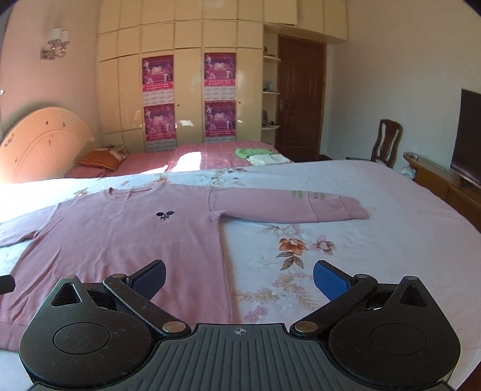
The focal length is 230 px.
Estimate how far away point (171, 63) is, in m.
2.063
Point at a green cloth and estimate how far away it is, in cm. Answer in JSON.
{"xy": [243, 152], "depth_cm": 176.6}
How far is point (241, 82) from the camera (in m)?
2.343
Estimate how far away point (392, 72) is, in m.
1.745
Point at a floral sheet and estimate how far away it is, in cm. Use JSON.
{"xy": [411, 234], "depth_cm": 37.7}
